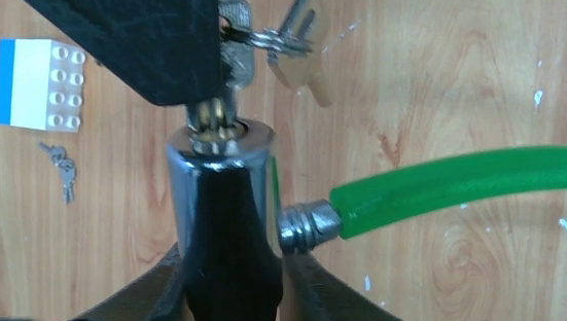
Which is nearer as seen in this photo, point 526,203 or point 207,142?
point 207,142

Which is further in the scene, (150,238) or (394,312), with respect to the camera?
(150,238)

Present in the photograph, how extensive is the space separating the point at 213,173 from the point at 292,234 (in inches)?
0.99

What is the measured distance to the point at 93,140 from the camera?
329mm

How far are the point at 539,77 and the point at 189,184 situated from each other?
200 millimetres

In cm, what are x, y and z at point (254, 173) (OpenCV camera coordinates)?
(-0.5, 0.2, 8.2)

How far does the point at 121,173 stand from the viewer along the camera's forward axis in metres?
0.318

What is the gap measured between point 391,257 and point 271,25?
15.2cm

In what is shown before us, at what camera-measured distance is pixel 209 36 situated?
7.0 centimetres

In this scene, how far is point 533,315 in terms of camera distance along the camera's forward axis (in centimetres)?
22.0

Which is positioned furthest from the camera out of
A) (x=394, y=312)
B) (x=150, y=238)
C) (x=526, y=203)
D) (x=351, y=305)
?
(x=150, y=238)

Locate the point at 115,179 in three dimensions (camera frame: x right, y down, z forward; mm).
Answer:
(-125, 14, 321)

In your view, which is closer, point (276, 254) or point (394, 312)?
point (276, 254)

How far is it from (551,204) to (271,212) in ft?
0.598

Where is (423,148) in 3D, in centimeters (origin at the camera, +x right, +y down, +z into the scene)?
(7.2, -0.6, 24.0)

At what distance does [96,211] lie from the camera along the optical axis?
0.328 metres

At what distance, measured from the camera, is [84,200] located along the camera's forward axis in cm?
33.3

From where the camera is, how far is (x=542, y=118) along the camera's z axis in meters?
0.220

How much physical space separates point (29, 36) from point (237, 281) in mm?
357

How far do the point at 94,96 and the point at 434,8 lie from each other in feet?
0.784

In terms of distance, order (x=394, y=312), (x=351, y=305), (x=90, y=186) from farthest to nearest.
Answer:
(x=90, y=186), (x=394, y=312), (x=351, y=305)

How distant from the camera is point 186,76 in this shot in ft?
0.237

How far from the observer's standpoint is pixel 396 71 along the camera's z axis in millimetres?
245
